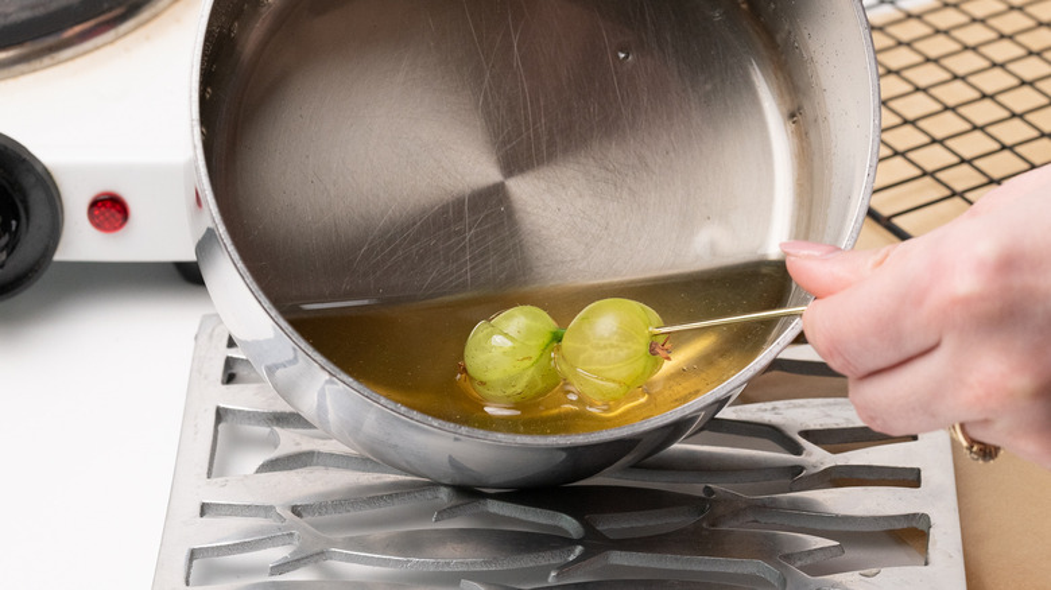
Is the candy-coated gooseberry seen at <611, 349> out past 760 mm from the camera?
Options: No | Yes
No
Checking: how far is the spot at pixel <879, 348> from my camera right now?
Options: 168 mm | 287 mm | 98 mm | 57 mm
287 mm
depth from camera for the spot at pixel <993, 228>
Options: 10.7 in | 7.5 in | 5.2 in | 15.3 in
10.7 in
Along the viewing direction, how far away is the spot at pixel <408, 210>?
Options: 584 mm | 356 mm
356 mm
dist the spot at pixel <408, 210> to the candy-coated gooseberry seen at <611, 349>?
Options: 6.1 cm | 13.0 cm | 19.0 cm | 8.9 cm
6.1 cm
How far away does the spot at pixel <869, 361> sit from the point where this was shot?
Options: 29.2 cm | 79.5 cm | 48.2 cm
29.2 cm
